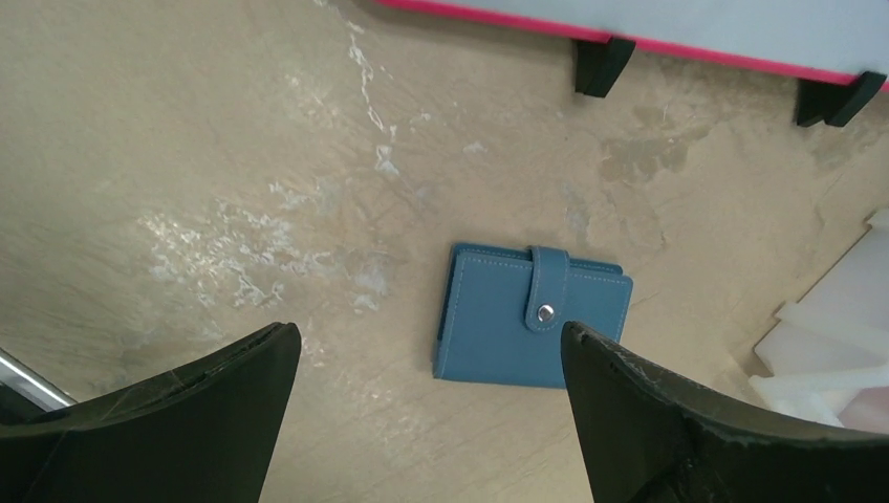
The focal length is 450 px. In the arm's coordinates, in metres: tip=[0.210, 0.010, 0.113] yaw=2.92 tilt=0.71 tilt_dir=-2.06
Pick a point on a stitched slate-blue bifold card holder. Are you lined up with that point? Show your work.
Stitched slate-blue bifold card holder: pixel (520, 290)
Going straight down, the gripper lands at: (395, 273)
Error right in the image: about 0.065 m
Error up in the image: about -0.008 m
Image right, in the arm's axes = (cos(yaw), sin(yaw)) = (cos(2.92), sin(2.92)) = (-0.976, 0.220)
Image up, in the arm's axes = (-sin(yaw), cos(yaw)) = (-0.220, -0.976)
Move = error right * image right + error up * image up = 0.065 * (-0.976, 0.220) + (-0.008) * (-0.220, -0.976) = (-0.062, 0.022) m
New position = tip + move = (0.210, 0.010) + (-0.062, 0.022) = (0.148, 0.032) m
Length of the move = sqrt((-0.062)^2 + 0.022^2) = 0.066 m
Lined up (within 0.02 m)? 0.066 >= 0.02, so no
